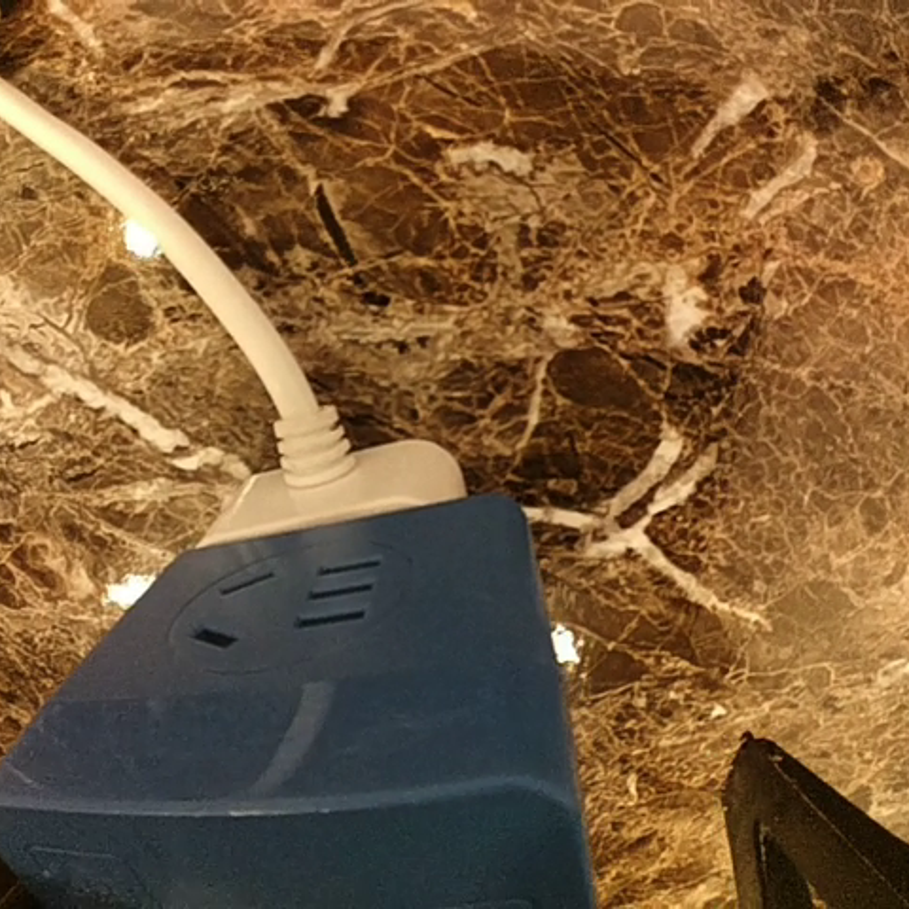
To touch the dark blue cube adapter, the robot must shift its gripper 1.2 cm to the left, 4.4 cm up and 2.5 cm back.
